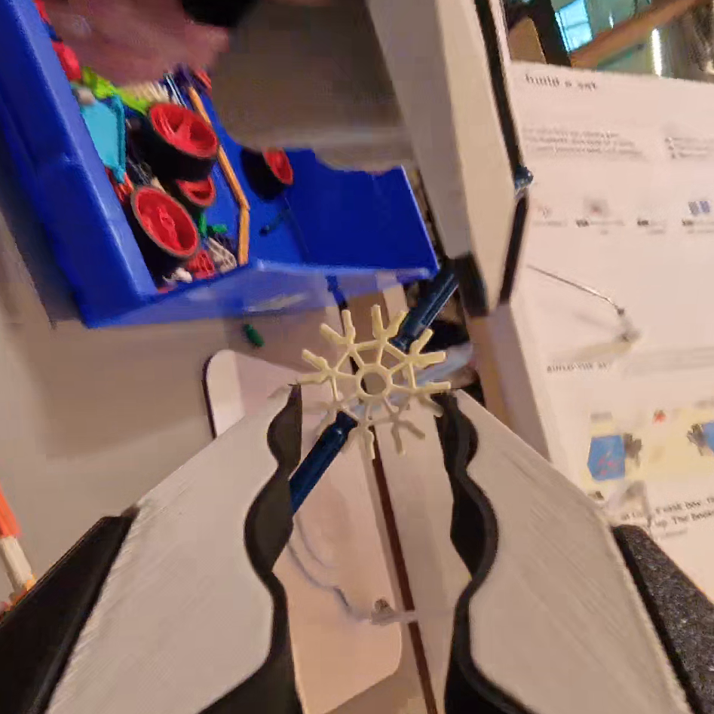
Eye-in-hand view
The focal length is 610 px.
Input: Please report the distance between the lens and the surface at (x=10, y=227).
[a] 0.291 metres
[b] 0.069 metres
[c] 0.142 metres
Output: [a] 0.291 metres
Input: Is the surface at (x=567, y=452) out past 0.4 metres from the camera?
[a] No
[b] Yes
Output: [a] No
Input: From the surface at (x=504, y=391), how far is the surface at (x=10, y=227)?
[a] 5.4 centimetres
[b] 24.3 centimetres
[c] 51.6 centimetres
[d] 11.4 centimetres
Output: [b] 24.3 centimetres
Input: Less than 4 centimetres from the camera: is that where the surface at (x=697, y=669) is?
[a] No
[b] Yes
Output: [a] No
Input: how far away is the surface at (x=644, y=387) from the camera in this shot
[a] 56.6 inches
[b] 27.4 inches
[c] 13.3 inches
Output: [c] 13.3 inches
